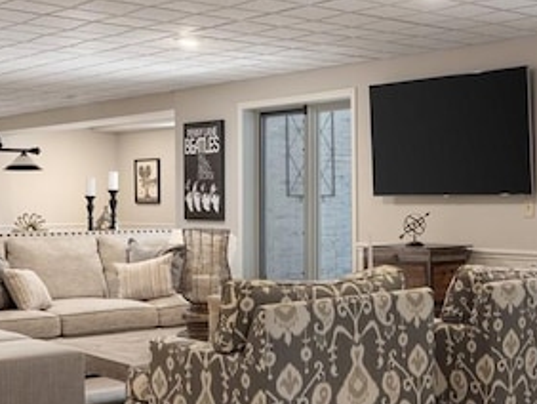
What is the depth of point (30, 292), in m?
6.39
